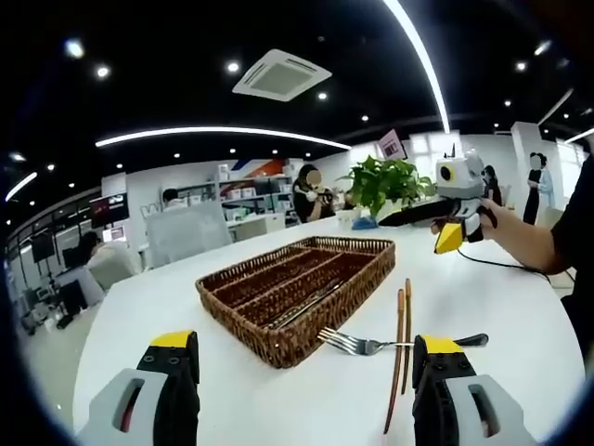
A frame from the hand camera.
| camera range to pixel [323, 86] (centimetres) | 229.5 |
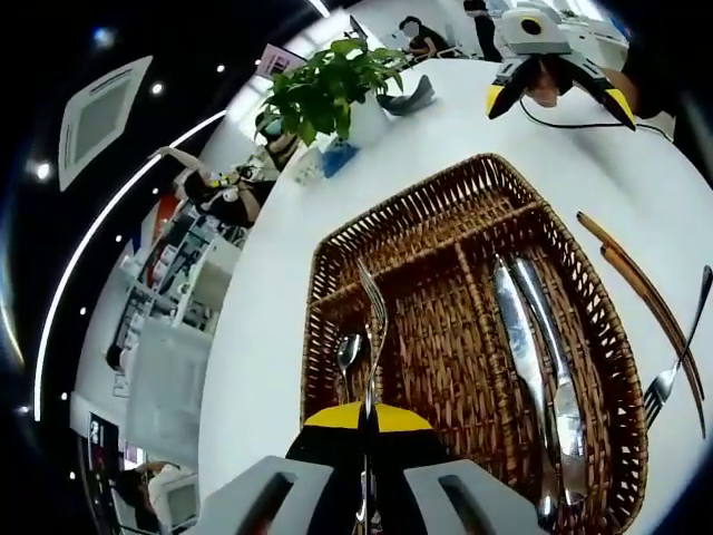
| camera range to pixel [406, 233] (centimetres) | 27.8 |
